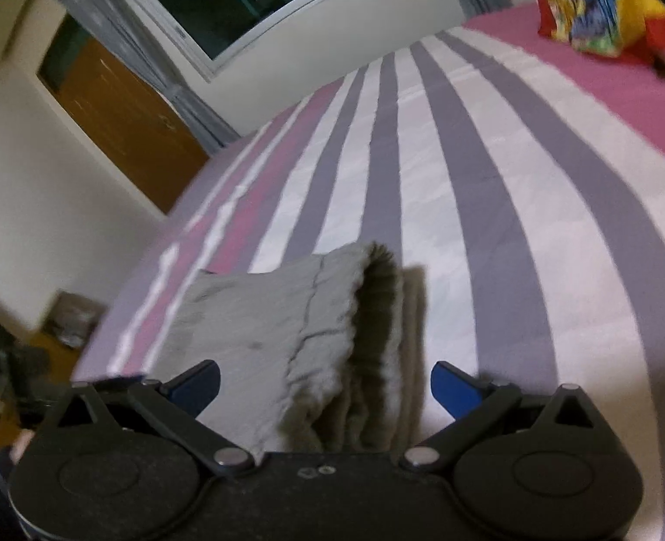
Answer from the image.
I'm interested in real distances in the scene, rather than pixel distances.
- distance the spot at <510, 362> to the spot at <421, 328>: 61 mm
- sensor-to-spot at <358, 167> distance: 406 mm
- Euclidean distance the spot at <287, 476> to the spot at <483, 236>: 206 mm
